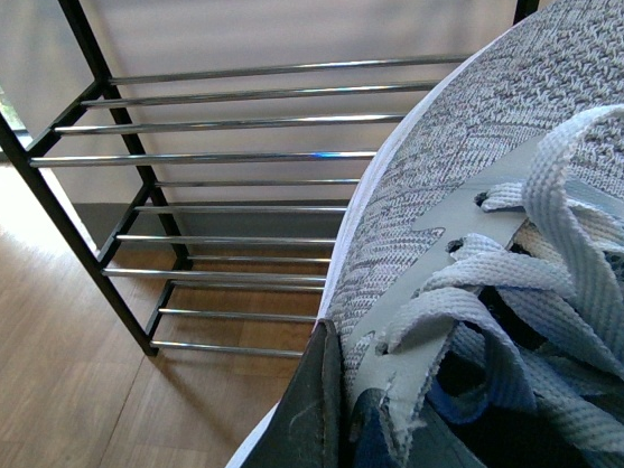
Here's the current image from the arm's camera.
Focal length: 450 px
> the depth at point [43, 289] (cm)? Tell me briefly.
It's 91.4 cm away.
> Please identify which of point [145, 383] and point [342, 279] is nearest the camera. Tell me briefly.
Going with point [342, 279].
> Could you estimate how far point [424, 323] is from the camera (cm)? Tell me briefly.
Approximately 7.5 cm.
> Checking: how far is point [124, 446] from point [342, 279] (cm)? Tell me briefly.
approx 69.2 cm
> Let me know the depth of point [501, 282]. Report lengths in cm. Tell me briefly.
Point [501, 282] sits about 7.7 cm away.
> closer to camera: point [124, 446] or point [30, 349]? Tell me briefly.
I'd say point [124, 446].
